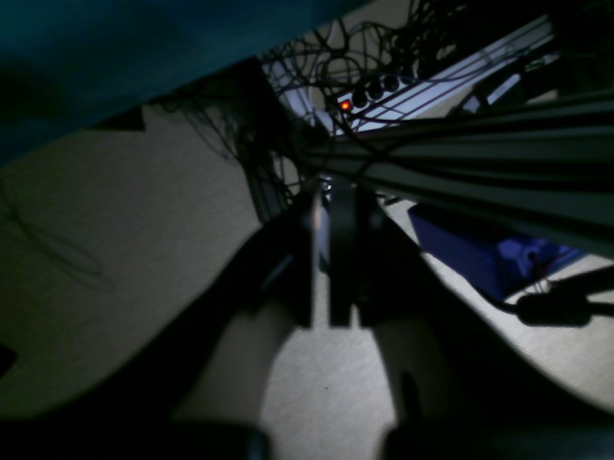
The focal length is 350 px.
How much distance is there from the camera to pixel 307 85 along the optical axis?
2.456ft

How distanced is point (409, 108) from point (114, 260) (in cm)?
77.6

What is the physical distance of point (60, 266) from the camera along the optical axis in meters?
0.831

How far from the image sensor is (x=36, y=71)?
9.2cm

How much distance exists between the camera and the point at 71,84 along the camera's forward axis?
3.82 inches

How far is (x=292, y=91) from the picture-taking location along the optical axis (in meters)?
0.716

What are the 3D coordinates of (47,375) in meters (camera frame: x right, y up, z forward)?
(-0.621, -0.351, 0.879)

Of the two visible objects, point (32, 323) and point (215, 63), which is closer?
point (215, 63)

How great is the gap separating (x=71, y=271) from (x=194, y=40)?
2.957 ft

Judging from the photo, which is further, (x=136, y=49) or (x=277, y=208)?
(x=277, y=208)

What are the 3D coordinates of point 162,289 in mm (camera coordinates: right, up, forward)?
(-343, -143, 859)

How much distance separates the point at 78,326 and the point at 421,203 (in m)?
0.883

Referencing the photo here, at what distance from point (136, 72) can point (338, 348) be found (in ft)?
3.026

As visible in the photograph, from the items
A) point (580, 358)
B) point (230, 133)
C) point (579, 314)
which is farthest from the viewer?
point (580, 358)

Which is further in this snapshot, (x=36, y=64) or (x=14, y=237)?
(x=14, y=237)

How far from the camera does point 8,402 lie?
0.886m

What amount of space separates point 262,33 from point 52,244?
0.907m

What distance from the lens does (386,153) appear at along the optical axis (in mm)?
328

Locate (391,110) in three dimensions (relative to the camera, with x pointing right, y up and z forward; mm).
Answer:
(200, 283, 806)

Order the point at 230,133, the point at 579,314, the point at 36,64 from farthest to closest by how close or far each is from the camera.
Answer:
the point at 230,133
the point at 579,314
the point at 36,64

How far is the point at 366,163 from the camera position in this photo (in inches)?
15.73

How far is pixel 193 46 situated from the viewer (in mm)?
103

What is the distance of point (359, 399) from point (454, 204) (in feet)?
2.911
